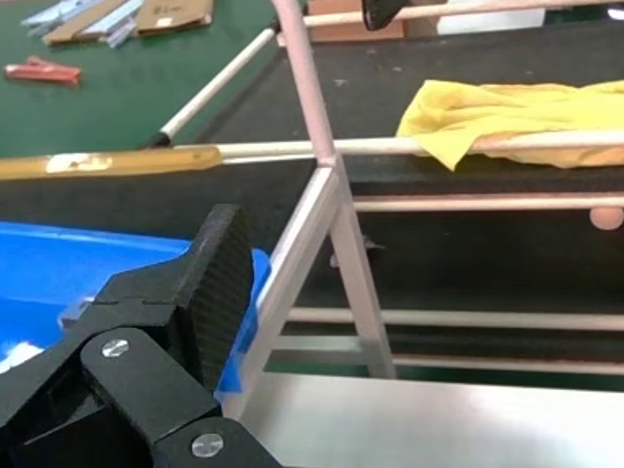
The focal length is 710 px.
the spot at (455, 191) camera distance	46.0 inches
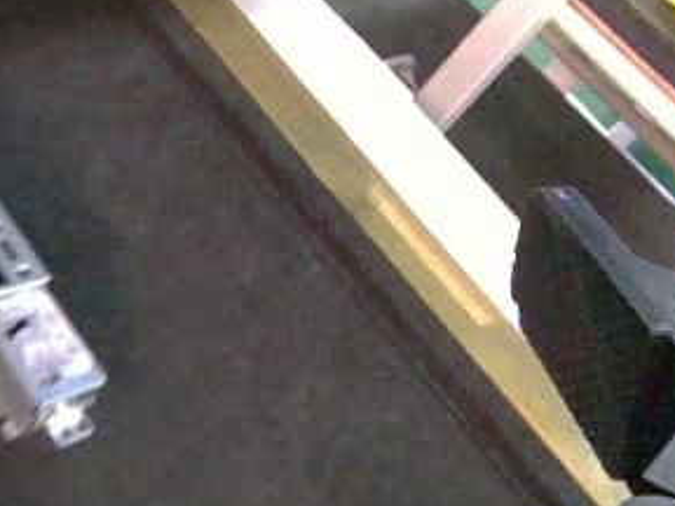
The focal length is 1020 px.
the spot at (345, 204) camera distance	20.6 inches
